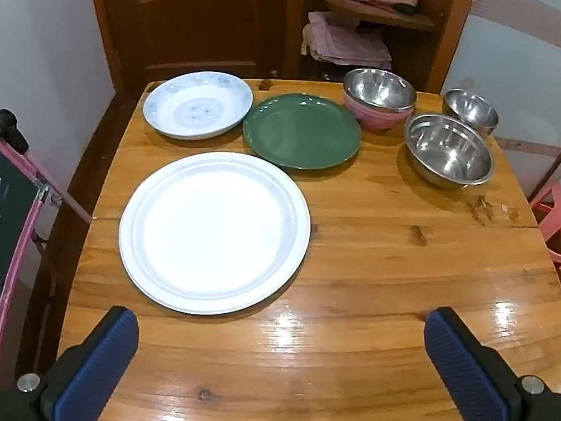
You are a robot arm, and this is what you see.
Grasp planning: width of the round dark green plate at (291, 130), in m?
0.178 m
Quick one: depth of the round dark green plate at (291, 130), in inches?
20.4 in
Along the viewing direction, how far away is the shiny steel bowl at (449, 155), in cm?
49.9 cm
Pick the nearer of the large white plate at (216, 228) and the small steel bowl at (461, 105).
the large white plate
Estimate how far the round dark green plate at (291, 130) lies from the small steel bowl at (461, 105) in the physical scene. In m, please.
0.325 m
